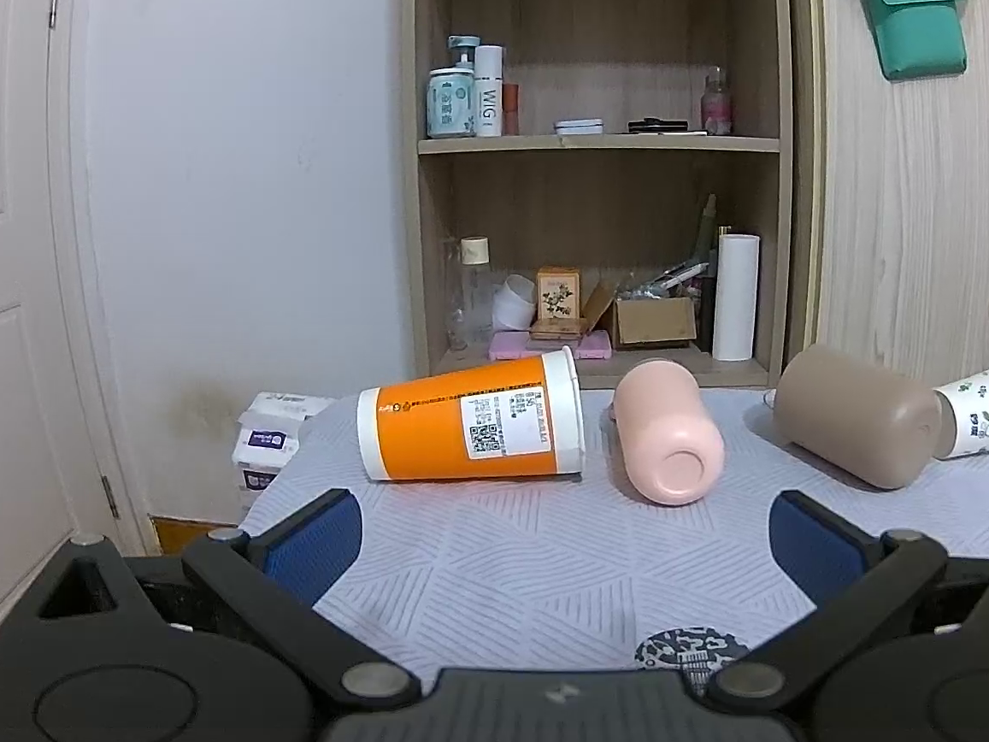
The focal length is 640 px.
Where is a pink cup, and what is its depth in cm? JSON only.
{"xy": [666, 443], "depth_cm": 35.9}
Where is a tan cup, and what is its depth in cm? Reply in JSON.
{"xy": [854, 426], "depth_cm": 37.8}
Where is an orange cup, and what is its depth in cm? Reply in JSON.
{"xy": [473, 427], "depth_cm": 37.5}
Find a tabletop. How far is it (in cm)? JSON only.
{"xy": [550, 571], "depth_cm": 31.4}
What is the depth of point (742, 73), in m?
0.879
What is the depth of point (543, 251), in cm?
107.2
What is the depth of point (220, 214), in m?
1.135
